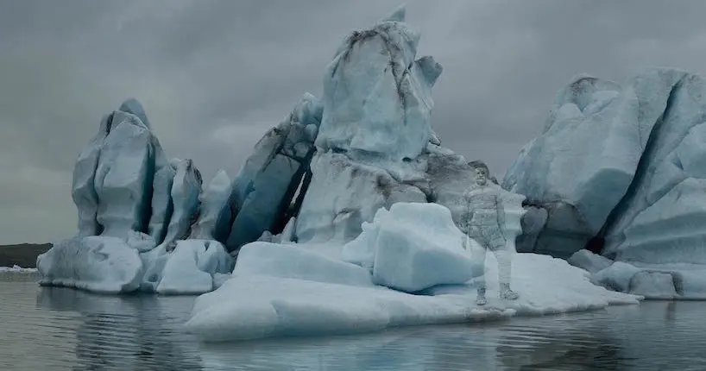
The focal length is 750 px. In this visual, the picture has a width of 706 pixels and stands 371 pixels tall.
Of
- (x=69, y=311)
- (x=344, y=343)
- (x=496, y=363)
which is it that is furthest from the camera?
(x=69, y=311)

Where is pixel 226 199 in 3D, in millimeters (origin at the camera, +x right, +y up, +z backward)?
(-3650, -411, -21781)

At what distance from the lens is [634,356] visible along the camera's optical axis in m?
6.31

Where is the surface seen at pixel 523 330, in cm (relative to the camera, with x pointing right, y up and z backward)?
(194, -166, -860)

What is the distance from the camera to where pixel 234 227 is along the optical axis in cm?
2380

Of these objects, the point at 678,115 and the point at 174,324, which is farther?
the point at 678,115

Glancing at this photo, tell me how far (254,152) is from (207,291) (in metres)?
6.14

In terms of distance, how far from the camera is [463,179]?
20.8m

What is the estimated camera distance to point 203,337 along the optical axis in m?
7.38

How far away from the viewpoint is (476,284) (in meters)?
12.0

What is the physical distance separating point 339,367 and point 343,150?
1581 centimetres

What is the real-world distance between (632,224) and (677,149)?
7.85 ft

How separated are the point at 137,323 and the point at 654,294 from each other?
1287cm

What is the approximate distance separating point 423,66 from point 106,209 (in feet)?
35.2

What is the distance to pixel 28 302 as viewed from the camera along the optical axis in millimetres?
13430

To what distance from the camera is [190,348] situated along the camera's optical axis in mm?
6668

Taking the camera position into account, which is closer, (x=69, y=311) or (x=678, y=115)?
(x=69, y=311)

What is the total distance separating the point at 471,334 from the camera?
8.20 meters

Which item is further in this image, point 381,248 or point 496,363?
point 381,248

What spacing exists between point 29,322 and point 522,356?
600 cm

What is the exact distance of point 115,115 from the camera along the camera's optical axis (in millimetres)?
24422

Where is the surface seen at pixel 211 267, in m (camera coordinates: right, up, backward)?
(-3.54, -2.07, -18.95)

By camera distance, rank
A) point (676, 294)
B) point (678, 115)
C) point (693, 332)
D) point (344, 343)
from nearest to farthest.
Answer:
1. point (344, 343)
2. point (693, 332)
3. point (676, 294)
4. point (678, 115)
